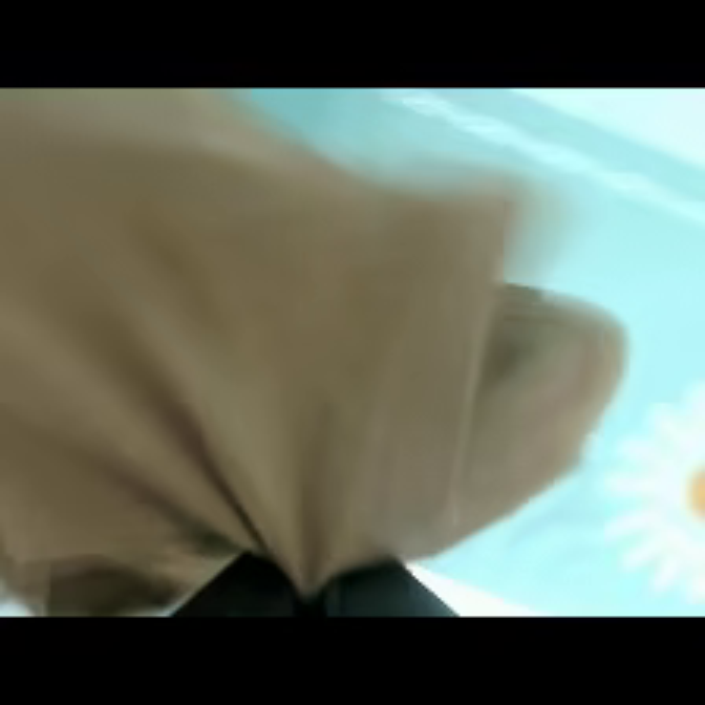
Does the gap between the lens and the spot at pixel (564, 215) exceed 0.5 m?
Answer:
Nope.
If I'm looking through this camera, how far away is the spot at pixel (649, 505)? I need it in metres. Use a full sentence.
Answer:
In this image, the depth of the spot at pixel (649, 505) is roughly 0.391 m.
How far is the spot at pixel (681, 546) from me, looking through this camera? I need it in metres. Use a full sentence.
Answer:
The spot at pixel (681, 546) appears at a camera distance of 0.397 m.
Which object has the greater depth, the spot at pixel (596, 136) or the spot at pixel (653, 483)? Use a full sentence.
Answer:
Between the spot at pixel (653, 483) and the spot at pixel (596, 136), the one that lies farther from the camera is the spot at pixel (653, 483).
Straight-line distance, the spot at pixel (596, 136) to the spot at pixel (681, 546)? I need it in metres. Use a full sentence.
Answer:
Going straight from the spot at pixel (596, 136) to the spot at pixel (681, 546) covers 0.224 m.
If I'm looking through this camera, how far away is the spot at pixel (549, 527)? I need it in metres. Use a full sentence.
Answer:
The spot at pixel (549, 527) is at a depth of 0.401 m.
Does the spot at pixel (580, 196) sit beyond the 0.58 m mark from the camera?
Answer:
Nope.
